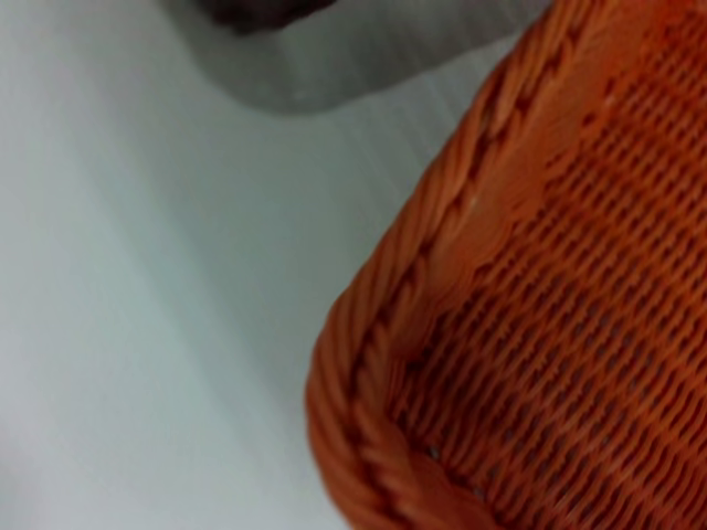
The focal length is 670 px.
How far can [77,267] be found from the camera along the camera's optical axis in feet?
0.702

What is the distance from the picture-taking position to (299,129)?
23.9 centimetres

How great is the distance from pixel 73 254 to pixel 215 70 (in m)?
0.079

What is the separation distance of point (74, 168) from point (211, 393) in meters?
0.085

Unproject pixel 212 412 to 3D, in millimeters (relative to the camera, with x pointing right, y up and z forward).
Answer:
(-49, -48, 220)

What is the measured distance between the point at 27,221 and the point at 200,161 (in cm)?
5.7

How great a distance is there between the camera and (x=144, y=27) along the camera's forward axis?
9.04 inches

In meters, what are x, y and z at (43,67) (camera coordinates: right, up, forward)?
(-0.103, 0.065, 0.220)

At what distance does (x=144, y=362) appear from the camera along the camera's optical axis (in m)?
0.216

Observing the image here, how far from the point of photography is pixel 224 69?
0.766 feet

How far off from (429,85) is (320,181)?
0.058 meters

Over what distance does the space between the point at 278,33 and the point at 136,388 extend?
131 mm

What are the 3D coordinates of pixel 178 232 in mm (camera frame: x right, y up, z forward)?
(-61, 11, 223)

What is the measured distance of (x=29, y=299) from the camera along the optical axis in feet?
0.687

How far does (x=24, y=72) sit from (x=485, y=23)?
0.544 feet

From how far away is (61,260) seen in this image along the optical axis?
0.213m

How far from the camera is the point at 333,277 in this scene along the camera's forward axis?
23.6 cm

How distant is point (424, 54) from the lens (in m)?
0.255
